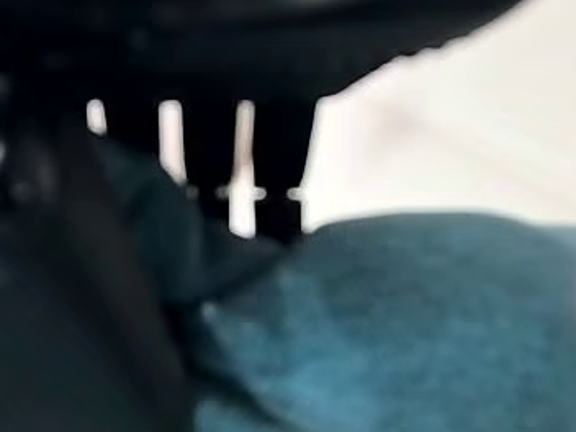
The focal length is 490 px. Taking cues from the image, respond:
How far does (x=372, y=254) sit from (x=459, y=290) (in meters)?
0.015

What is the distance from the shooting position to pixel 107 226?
0.210 ft

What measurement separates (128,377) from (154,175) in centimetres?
3.4

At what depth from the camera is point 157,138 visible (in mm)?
93

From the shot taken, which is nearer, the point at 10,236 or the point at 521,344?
the point at 10,236

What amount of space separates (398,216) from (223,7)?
0.059 meters

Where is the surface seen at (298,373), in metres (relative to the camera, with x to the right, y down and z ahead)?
(0.001, 0.026, 0.083)

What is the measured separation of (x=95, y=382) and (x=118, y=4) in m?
0.049

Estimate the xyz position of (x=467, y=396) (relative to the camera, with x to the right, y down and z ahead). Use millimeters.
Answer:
(28, 29, 85)

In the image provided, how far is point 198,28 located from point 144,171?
0.116 ft

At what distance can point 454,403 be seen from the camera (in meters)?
0.084

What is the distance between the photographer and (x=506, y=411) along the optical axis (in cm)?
8.6

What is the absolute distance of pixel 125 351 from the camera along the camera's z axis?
2.63 inches

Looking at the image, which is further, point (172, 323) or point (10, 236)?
point (172, 323)

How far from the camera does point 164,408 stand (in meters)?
0.073

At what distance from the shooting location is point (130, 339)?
67 millimetres

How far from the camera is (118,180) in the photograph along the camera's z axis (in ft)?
0.258

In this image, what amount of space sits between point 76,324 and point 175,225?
0.090 feet

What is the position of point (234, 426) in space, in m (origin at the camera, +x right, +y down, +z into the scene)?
(-0.009, 0.035, 0.083)

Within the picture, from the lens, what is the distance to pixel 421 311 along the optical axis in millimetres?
88

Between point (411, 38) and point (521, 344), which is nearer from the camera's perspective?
point (411, 38)
